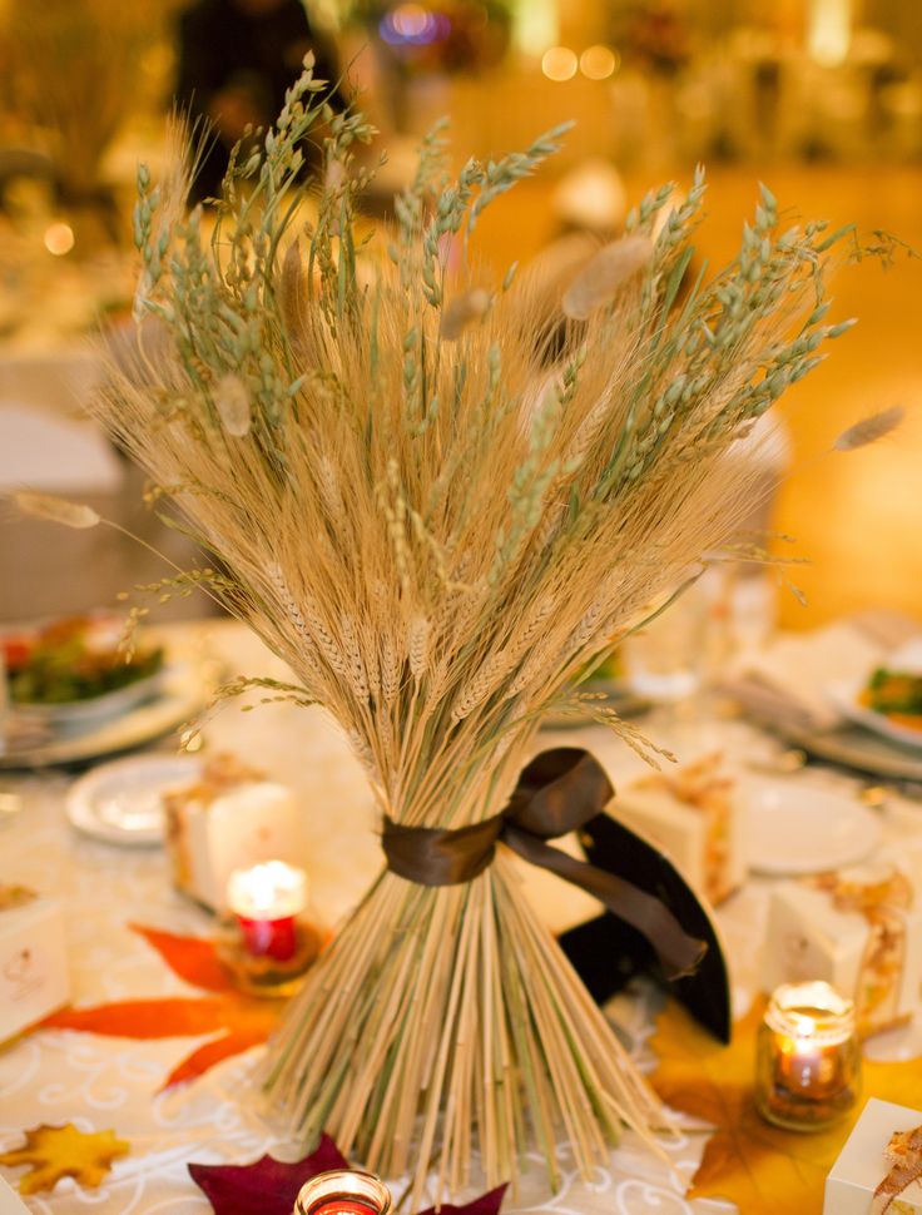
Exceeds 0.1 m in width: the square gift box @ (228, 828)? -> no
Given the white favor box @ (690, 832) and the glass candle jar @ (807, 1057), return the one closer to the camera. Tell me briefly. -> Going with the glass candle jar.
Could you estimate how far the white plate @ (94, 705) is from the camera? Roughly is fine. Tell me briefly. -> Around 1.6 m.
How far back from the lens is the brown satin ribbon @ (528, 834)? Roughly is fine. Tell me briefly. -> Looks like 1.1 m.
